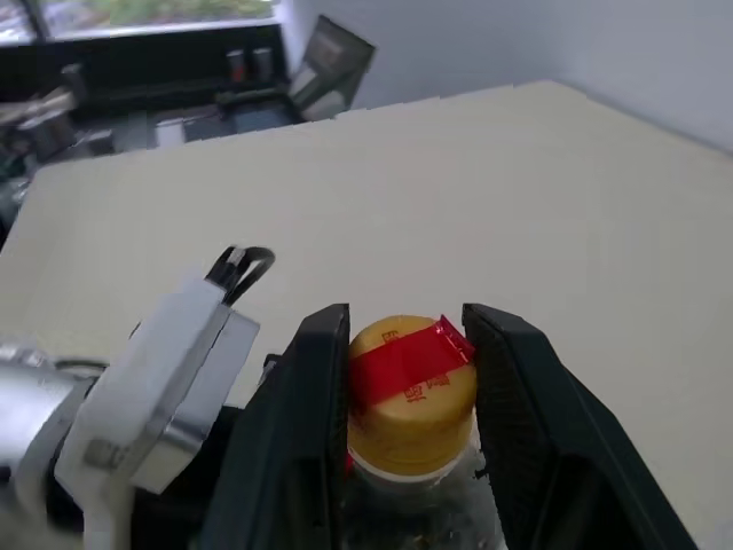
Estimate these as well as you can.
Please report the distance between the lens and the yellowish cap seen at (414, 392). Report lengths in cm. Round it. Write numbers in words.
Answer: Eight centimetres.
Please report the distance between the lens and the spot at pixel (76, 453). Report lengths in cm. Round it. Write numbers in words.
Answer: Ten centimetres.
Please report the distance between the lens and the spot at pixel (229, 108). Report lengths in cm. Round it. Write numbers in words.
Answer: Ninety-five centimetres.
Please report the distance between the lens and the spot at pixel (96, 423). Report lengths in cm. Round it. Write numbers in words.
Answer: Ten centimetres.
